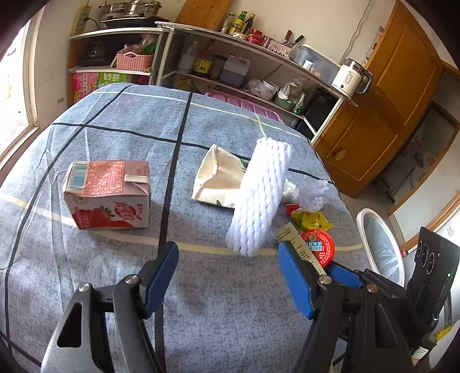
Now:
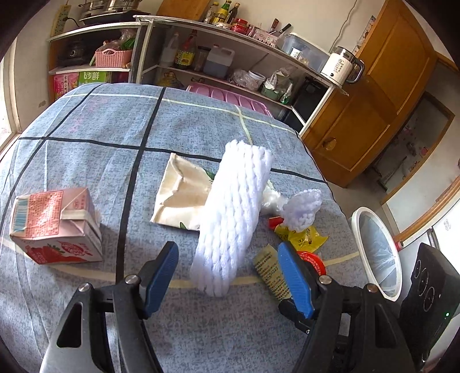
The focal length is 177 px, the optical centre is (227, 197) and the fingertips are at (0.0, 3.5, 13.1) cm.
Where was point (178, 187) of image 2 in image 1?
[216, 172]
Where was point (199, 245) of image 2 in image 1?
[233, 219]
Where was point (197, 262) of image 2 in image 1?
[229, 234]
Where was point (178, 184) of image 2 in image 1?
[216, 170]
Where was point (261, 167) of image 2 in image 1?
[285, 157]
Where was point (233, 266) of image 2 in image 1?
[256, 238]
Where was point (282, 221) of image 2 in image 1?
[297, 206]
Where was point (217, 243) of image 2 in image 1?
[244, 219]
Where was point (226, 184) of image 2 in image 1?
[258, 169]
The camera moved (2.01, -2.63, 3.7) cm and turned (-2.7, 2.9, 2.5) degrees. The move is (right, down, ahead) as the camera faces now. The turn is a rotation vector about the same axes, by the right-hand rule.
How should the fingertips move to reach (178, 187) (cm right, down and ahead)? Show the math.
Same point in image 1: (216, 172)
Lens distortion: small
With the camera's turn undone = (216, 172) rotated by (2.7, -2.9, -2.5) degrees = (206, 164)
Disparity in x = 206 - 178 = 28 px
Pixels from centre = 206 - 227 = -21 px
Depth = (focal length × move right - pixels from centre × move ahead) / disparity = (177 × 2.01 - (-21) × 3.7) / 28 = (355.77 - (-77.7)) / 28 = 433.47 / 28 = 15.5 cm
Right of the camera = (x - centre x) × depth / focal length = (178 - 227) × 15.5 / 177 = -4.3 cm
Down from the camera = (y - centre y) × depth / focal length = (187 - 197) × 15.5 / 177 = -0.9 cm
Offset = (right, down, depth) - fingertips = (-4.3, -0.9, 15.5) - (0.0, 3.5, 13.1) = (-4.3, -4.4, 2.4) cm
Between the fingers? no
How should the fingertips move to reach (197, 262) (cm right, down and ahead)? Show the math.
Same point in image 1: (229, 234)
Lens distortion: too large to triangulate
Depth ≈ 11.5 cm
Right of the camera ≈ -2.0 cm
Down from the camera ≈ 4.5 cm
Offset = (right, down, depth) - fingertips = (-2.0, 4.5, 11.5) - (0.0, 3.5, 13.1) = (-2.0, 1.0, -1.6) cm
Between the fingers? maybe
